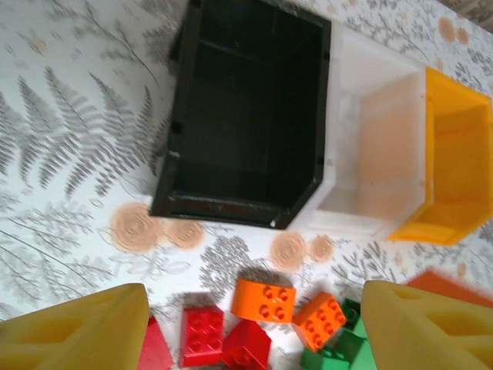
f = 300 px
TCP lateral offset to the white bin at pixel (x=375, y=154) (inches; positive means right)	5.5
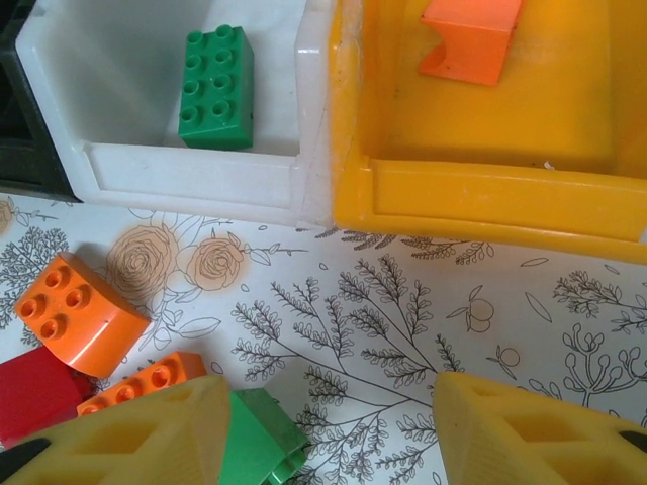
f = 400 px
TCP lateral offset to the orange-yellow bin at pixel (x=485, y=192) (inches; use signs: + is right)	2.0
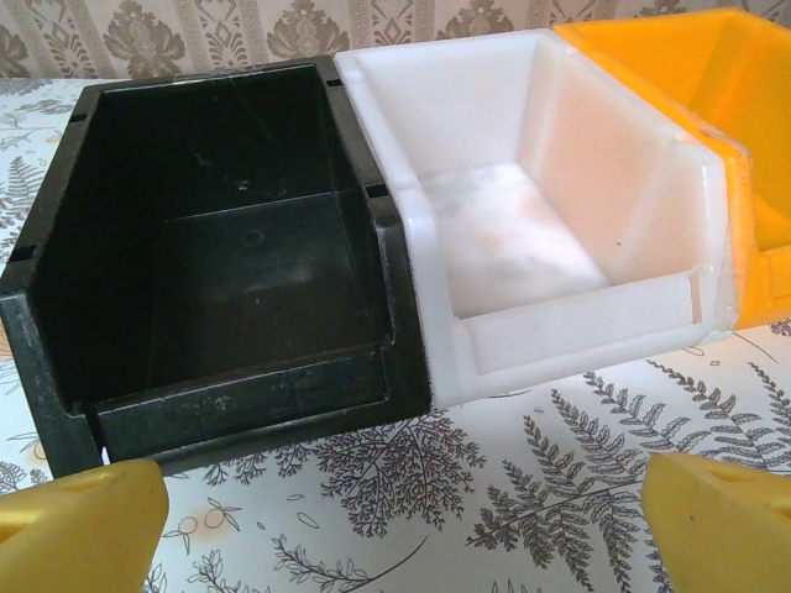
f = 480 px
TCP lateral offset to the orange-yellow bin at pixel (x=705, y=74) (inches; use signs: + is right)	7.4
